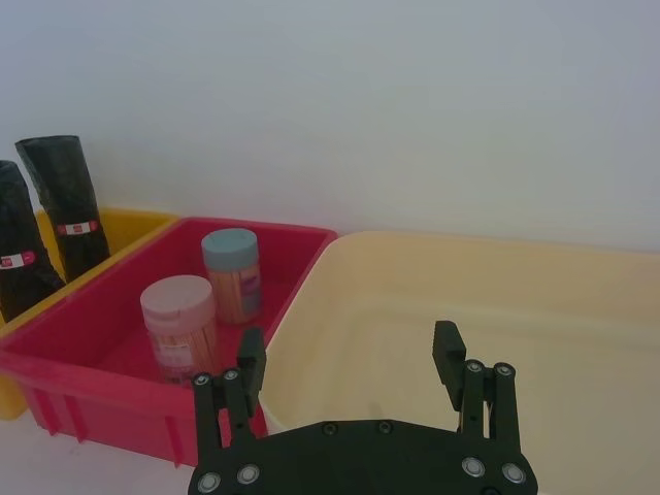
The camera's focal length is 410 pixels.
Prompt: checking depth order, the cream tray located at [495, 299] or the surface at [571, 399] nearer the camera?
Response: the surface at [571, 399]

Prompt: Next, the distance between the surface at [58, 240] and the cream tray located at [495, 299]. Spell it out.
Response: forty-four centimetres

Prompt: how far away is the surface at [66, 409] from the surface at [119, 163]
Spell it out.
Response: twenty-nine centimetres

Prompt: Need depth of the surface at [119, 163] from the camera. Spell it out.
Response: forty-five centimetres

